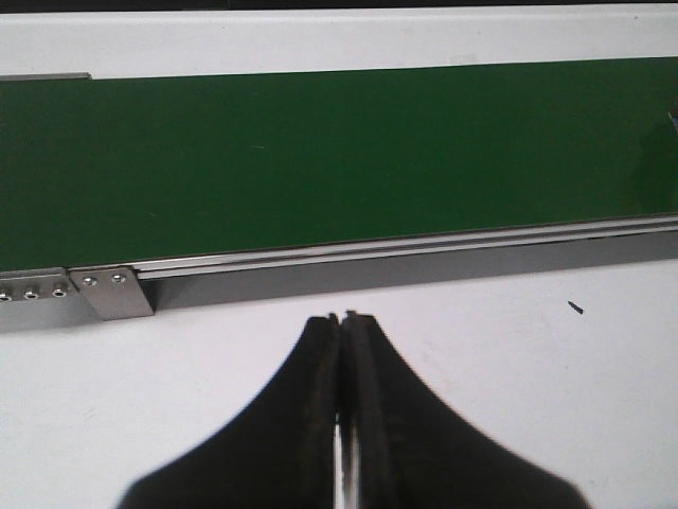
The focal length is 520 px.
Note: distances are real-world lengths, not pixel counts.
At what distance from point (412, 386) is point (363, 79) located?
33.8 centimetres

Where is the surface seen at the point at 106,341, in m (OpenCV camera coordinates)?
(-0.152, 0.072, 0.341)

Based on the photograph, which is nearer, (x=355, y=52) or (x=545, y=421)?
(x=545, y=421)

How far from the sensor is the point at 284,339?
354mm

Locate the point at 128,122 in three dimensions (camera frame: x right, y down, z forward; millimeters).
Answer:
(-142, -73, 352)

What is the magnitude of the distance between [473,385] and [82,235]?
26.2 centimetres

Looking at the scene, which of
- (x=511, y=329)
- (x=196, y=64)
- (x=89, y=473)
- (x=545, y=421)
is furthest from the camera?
(x=196, y=64)

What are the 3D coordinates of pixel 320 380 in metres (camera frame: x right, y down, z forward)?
(-0.003, 0.025, 0.087)

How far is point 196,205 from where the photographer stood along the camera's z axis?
322mm

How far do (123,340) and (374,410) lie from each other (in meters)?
0.31

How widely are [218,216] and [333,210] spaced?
71 millimetres

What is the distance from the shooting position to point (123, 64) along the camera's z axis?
0.47 metres

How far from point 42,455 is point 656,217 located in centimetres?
40.7

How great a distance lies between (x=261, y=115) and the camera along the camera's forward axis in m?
0.36

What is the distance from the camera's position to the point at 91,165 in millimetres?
331

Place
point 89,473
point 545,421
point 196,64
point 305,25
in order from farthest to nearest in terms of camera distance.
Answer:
1. point 305,25
2. point 196,64
3. point 545,421
4. point 89,473

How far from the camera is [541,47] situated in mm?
533

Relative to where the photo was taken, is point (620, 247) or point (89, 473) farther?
point (620, 247)

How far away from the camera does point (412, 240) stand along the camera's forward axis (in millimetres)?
324

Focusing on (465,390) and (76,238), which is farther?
(465,390)

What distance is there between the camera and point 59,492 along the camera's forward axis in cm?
29.4

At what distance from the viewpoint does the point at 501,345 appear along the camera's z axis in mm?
364
